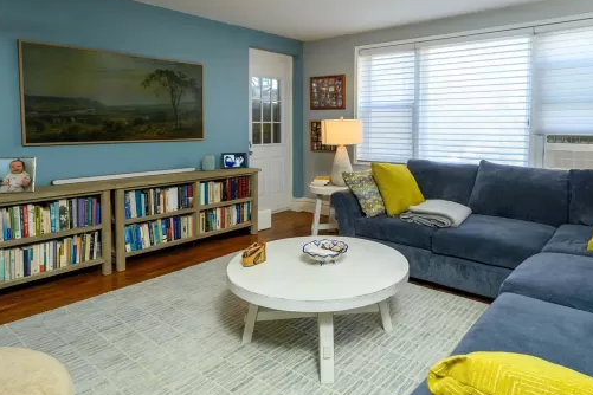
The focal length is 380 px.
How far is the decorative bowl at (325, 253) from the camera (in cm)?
226.4
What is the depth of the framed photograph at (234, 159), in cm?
433.2
